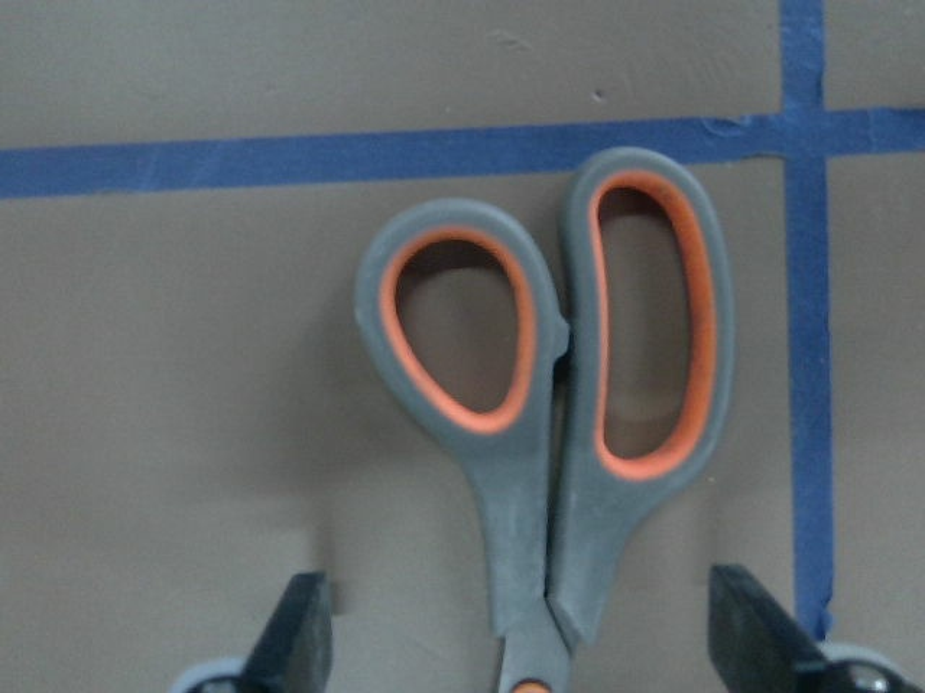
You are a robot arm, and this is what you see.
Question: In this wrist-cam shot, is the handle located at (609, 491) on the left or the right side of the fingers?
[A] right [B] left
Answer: A

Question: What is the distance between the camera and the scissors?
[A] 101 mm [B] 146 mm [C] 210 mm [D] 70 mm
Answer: B

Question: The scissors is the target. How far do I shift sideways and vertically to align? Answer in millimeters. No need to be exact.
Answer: right: 7 mm / up: 10 mm

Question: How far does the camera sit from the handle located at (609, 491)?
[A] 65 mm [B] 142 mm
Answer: B

